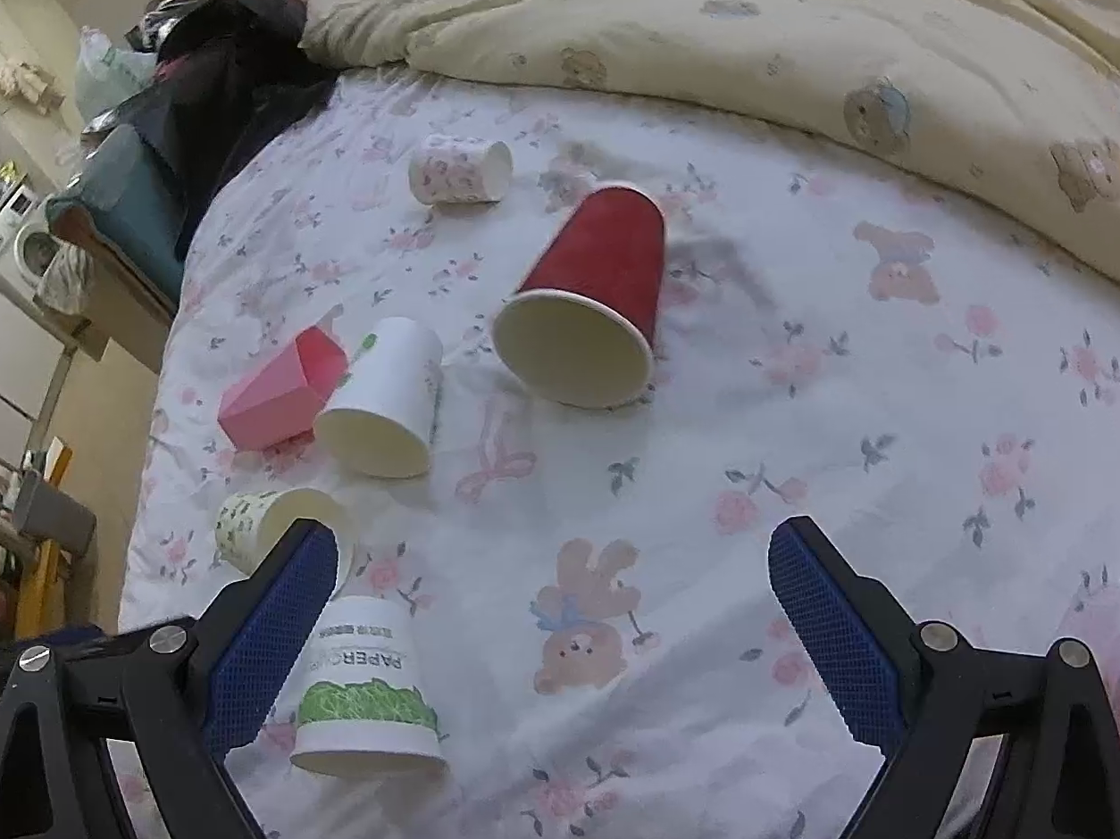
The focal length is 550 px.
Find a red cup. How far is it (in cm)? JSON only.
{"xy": [576, 329], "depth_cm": 26.7}
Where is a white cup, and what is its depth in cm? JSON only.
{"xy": [378, 418], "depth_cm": 27.9}
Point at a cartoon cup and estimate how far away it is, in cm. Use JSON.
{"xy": [452, 169], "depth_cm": 43.0}
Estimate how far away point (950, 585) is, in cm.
17.6
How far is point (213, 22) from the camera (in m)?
0.83
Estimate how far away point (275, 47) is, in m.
0.92
